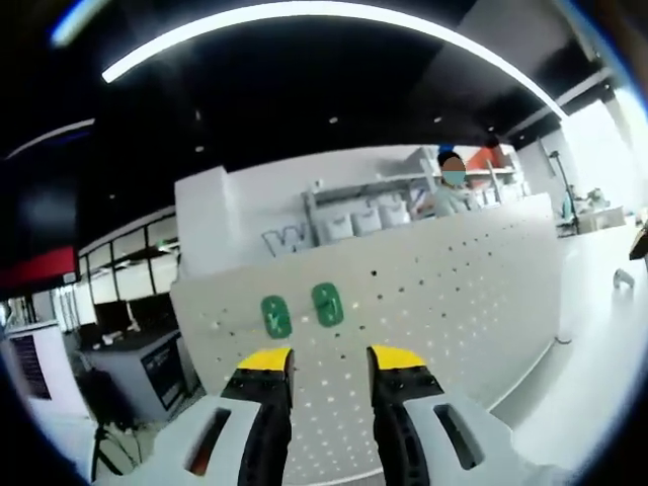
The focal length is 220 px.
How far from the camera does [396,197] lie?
9.509 ft

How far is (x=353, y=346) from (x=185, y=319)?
179 mm

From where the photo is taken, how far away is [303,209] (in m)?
2.733

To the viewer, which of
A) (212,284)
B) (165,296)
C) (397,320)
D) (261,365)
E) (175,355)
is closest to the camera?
(261,365)

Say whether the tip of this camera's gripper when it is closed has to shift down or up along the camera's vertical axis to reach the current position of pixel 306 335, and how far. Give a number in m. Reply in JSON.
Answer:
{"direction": "down", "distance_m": 0.036}

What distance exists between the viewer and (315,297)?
20.2cm

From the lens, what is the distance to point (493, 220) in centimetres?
24.2

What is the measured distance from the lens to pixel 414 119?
240.3 cm

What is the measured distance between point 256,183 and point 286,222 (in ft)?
2.200

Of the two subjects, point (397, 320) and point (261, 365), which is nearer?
point (261, 365)

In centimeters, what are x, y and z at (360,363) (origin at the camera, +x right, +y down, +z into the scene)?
(3.6, 12.3, 20.2)

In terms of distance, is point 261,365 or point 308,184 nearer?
point 261,365

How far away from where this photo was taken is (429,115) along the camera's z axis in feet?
7.652

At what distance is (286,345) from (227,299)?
74mm

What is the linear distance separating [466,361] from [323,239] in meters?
1.905

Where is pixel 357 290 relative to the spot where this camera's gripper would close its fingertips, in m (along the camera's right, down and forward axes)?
(0.033, -0.008, 0.084)

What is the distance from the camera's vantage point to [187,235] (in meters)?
2.239

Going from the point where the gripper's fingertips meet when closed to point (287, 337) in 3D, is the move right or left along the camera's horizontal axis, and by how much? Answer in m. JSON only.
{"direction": "left", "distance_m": 0.036}

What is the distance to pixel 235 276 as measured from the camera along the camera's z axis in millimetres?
194

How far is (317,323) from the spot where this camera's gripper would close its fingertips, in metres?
0.080

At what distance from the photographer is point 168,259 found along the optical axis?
2826mm

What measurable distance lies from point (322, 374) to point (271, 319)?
79 millimetres

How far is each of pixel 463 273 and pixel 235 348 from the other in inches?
10.75

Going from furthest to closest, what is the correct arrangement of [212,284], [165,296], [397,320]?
[165,296] → [397,320] → [212,284]

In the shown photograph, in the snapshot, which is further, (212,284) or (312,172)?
(312,172)

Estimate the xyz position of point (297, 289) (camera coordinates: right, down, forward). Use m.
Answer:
(-0.028, 0.040, 0.200)

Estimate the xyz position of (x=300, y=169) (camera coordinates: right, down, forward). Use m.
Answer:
(-0.363, -1.050, 2.773)
